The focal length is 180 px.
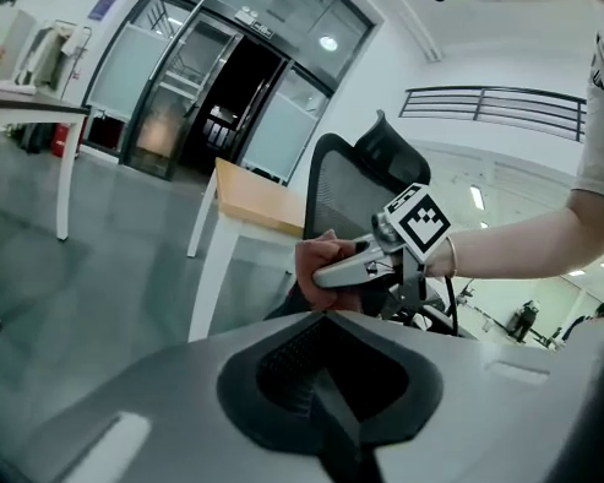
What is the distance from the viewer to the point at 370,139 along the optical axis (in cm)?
38.5

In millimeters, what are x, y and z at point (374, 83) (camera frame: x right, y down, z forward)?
(1234, -2820, 2481)

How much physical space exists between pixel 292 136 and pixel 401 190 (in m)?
2.739

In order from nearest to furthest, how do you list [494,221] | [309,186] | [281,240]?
[309,186] → [281,240] → [494,221]

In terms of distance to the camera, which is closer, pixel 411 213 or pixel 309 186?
pixel 411 213

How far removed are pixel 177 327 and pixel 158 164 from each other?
2.416 m

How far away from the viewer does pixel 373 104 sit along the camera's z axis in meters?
2.679

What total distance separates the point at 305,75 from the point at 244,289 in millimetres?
3156

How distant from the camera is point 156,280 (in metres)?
0.947

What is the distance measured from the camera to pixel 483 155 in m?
1.641

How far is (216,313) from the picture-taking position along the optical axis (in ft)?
3.253

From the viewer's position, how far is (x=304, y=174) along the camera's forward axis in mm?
2869

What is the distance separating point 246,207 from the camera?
1.307 ft

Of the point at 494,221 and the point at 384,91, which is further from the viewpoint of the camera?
the point at 494,221

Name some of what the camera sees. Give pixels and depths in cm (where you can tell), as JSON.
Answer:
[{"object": "office chair", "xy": [357, 188], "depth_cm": 45.4}, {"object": "railed balcony", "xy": [496, 103]}, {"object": "white table", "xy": [5, 108]}]

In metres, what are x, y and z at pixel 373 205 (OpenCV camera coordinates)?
(0.204, -0.103, 0.501)

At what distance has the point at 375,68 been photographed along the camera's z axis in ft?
7.621

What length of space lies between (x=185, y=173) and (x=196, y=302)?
9.299 feet
